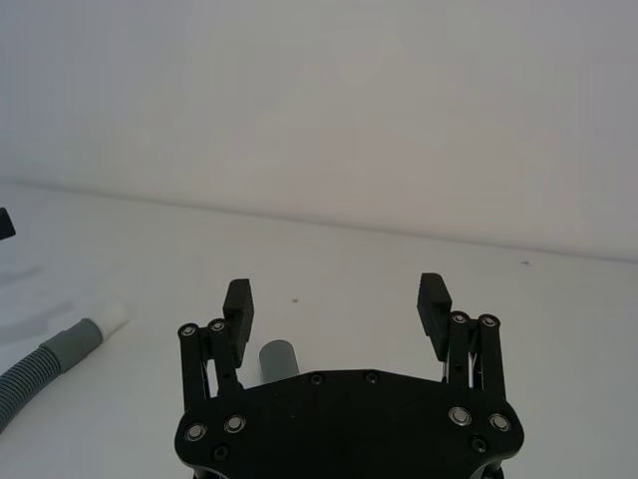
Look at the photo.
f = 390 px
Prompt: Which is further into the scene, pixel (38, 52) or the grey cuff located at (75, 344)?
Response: Pixel (38, 52)

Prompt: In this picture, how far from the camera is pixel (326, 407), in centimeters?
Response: About 10.7 cm

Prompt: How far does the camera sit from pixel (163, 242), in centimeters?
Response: About 45.3 cm

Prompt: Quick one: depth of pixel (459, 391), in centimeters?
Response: About 11.1 cm

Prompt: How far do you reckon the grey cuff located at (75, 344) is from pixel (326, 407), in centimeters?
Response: About 26.5 cm

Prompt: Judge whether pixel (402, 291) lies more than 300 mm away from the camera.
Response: Yes

